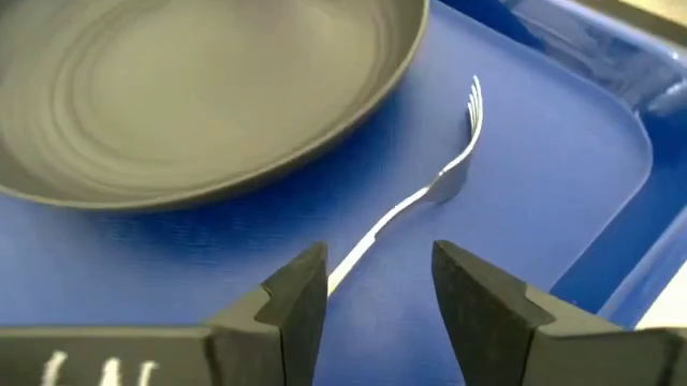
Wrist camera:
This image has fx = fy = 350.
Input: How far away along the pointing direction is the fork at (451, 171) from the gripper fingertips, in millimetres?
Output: around 56 millimetres
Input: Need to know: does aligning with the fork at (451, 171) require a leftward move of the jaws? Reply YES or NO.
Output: NO
